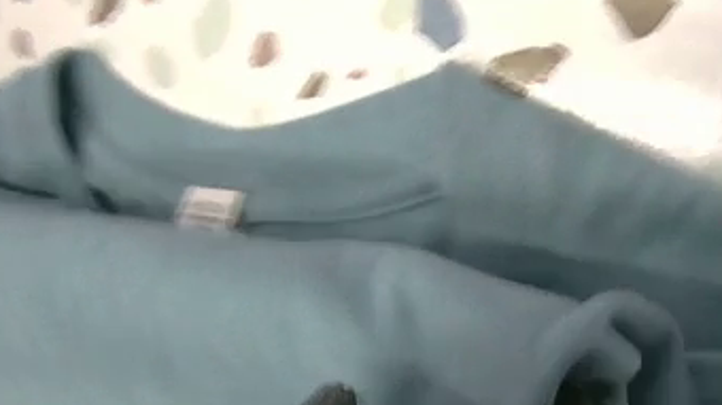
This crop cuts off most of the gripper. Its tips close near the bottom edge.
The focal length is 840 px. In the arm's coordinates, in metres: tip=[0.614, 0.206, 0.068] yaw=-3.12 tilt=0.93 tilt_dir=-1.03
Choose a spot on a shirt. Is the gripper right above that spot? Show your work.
Shirt: at (151, 327)
Going straight down, the gripper lands at: (456, 397)
Error right in the picture ≈ -0.082 m
Error up in the picture ≈ 0.006 m
Picture right, in the arm's axes = (cos(yaw), sin(yaw)) = (cos(-3.12), sin(-3.12)) = (-1.000, -0.022)
Picture up, in the arm's axes = (-sin(yaw), cos(yaw)) = (0.022, -1.000)
Move = error right · picture right + error up · picture up = -0.082 · (-1.000, -0.022) + 0.006 · (0.022, -1.000) = (0.082, -0.004) m
New position = tip + move = (0.614, 0.206) + (0.082, -0.004) = (0.696, 0.202) m
Distance to move = √(0.082² + (-0.004)²) = 0.082 m
Lined up (within 0.02 m)? 0.082 ≥ 0.02, so no
